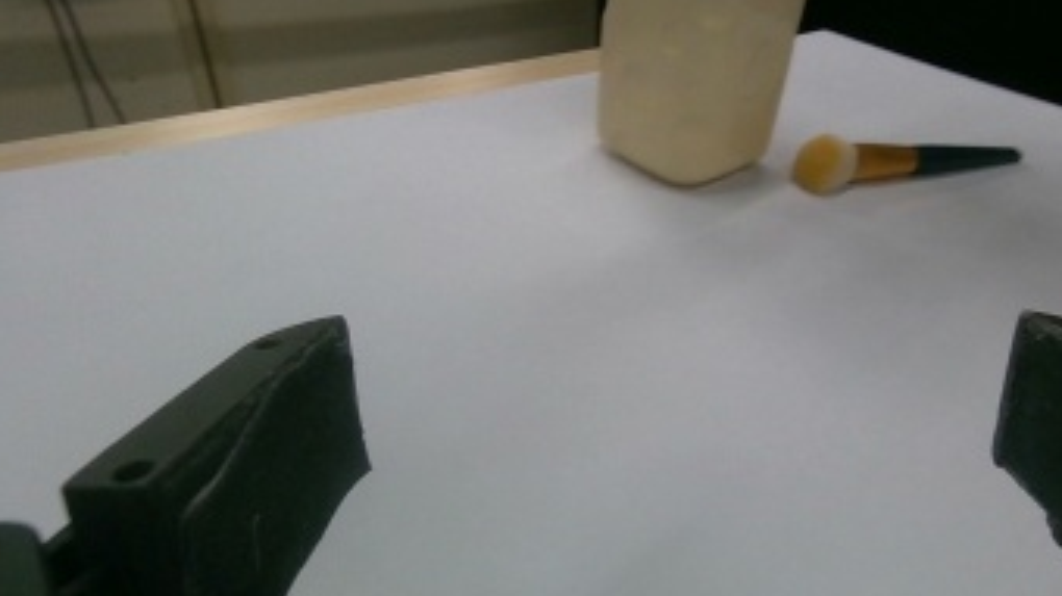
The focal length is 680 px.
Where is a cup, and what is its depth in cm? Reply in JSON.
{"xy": [701, 54], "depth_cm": 31.5}
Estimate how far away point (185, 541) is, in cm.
5.9
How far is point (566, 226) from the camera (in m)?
0.321
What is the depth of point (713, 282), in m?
0.295
